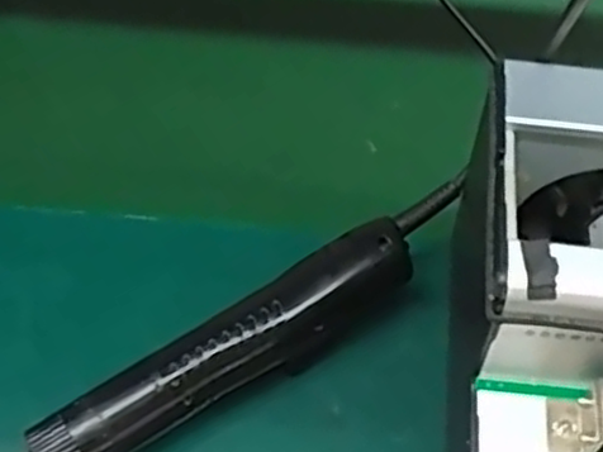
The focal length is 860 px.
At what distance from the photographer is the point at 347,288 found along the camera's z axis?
1.415 ft

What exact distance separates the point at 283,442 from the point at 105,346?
110 mm

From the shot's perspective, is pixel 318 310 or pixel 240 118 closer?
pixel 318 310

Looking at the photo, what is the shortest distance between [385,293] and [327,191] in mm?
125

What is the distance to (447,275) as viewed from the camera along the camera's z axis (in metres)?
0.483

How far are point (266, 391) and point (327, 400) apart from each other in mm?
30

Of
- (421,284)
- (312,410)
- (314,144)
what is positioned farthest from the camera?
(314,144)

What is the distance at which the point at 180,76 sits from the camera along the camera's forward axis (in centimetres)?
60.5

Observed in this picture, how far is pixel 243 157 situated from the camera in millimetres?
568

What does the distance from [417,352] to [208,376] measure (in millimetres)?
112

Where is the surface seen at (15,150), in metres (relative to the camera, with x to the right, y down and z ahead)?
(-0.193, -0.052, 0.609)

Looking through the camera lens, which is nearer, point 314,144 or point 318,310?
point 318,310

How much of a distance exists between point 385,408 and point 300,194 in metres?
0.173

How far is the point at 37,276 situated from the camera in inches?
18.87

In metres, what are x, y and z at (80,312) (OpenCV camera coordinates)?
(-0.115, 0.045, 0.467)

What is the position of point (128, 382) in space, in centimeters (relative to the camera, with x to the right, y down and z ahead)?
(-7.8, 7.2, 40.3)

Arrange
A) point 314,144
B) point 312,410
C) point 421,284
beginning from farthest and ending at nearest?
1. point 314,144
2. point 421,284
3. point 312,410

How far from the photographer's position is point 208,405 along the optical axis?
414mm

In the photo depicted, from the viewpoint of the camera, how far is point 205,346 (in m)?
0.409

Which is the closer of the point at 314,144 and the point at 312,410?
the point at 312,410

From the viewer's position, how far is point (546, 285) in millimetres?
300

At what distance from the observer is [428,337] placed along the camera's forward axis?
458 mm

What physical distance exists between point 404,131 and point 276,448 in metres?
0.231
